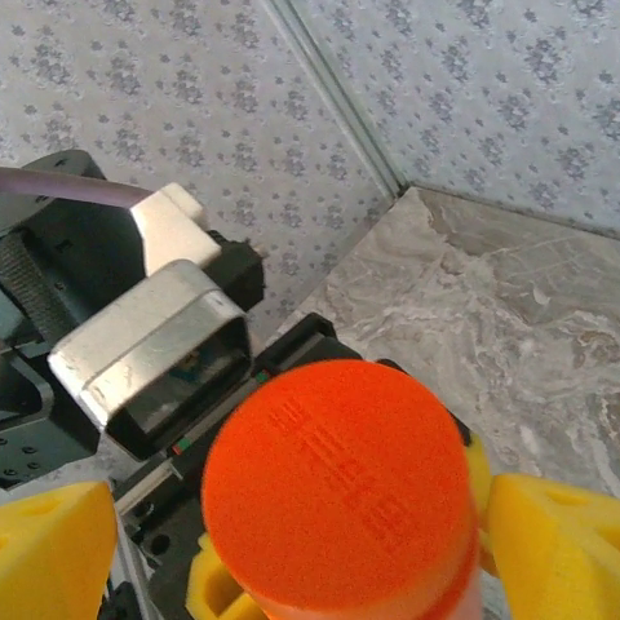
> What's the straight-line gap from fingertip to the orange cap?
1.4 centimeters
